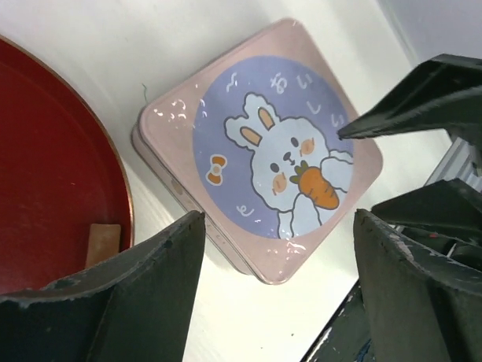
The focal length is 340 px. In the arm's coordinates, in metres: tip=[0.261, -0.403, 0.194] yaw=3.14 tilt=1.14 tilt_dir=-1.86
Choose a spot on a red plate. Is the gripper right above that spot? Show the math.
Red plate: at (35, 180)
Where the gripper would land: (173, 226)
Offset right in the image ≈ -0.104 m
Offset up in the image ≈ 0.033 m
Image right, in the arm's axes = (cos(yaw), sin(yaw)) = (cos(3.14), sin(3.14)) = (-1.000, 0.002)
Image up, in the arm's axes = (-sin(yaw), cos(yaw)) = (-0.002, -1.000)
Move = offset right × image right + offset up × image up = -0.104 × (-1.000, 0.002) + 0.033 × (-0.002, -1.000) = (0.104, -0.033) m
Target = tip + move = (0.261, -0.403) + (0.104, -0.033) = (0.365, -0.436) m
Length of the move = √(0.104² + (-0.033)²) = 0.109 m
Lined up (within 0.02 m)? 0.109 ≥ 0.02, so no
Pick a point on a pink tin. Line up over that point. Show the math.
Pink tin: at (239, 145)
Where the gripper would land: (173, 226)
Offset right in the image ≈ 0.036 m
Offset up in the image ≈ 0.066 m
Image right, in the arm's axes = (cos(yaw), sin(yaw)) = (cos(3.14), sin(3.14)) = (-1.000, 0.002)
Image up, in the arm's axes = (-sin(yaw), cos(yaw)) = (-0.002, -1.000)
Move = offset right × image right + offset up × image up = 0.036 × (-1.000, 0.002) + 0.066 × (-0.002, -1.000) = (-0.036, -0.066) m
Target = tip + move = (0.261, -0.403) + (-0.036, -0.066) = (0.225, -0.469) m
Length of the move = √((-0.036)² + (-0.066)²) = 0.075 m
Already lined up (within 0.02 m)? 0.075 ≥ 0.02, so no
